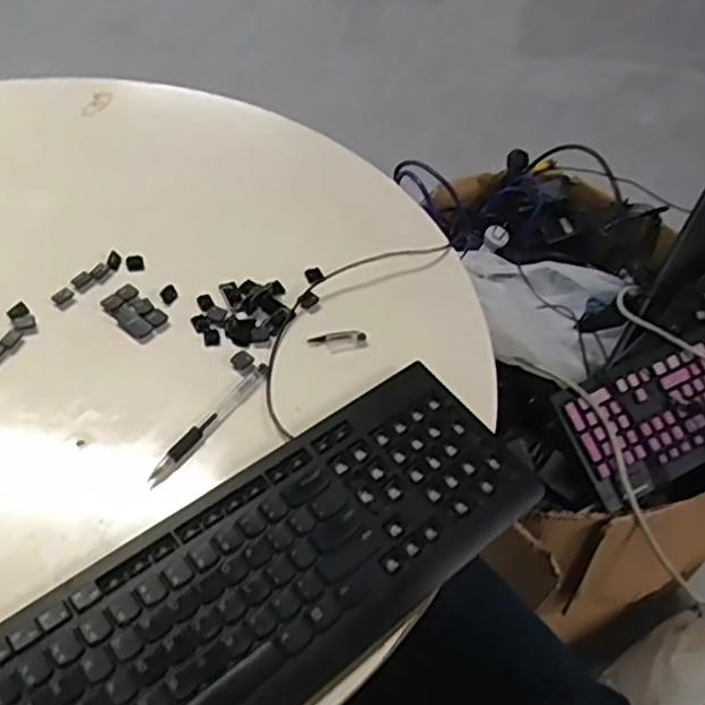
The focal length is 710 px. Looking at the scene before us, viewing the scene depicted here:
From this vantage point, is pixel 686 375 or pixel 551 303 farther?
pixel 551 303

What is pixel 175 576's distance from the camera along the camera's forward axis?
450mm

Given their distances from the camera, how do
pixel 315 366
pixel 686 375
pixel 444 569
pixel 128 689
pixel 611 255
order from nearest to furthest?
pixel 128 689 → pixel 444 569 → pixel 315 366 → pixel 686 375 → pixel 611 255

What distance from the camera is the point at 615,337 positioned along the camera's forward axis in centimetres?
102.4

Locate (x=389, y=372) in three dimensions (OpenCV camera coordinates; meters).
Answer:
(0.031, 0.017, 0.609)

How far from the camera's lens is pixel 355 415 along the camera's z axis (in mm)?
554

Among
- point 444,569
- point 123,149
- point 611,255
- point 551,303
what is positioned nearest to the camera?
point 444,569

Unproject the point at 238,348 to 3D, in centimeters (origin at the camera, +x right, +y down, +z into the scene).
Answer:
(-9.6, -0.3, 59.6)

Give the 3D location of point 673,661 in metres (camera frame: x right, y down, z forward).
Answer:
(0.429, 0.413, 0.968)

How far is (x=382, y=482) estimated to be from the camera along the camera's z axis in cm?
52.6

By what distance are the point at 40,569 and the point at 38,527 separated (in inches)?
1.29

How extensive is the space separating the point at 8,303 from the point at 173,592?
322 mm

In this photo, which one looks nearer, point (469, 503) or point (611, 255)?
point (469, 503)

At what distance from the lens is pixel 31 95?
82.2cm

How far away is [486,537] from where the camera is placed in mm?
521

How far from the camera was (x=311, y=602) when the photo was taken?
45.5cm

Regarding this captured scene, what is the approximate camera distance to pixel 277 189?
0.70m

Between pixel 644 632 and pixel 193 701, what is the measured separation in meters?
0.88

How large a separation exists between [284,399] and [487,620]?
0.877 ft

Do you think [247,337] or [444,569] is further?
[247,337]

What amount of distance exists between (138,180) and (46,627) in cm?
46.6

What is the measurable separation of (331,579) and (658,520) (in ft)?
1.71

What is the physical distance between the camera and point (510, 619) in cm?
64.5
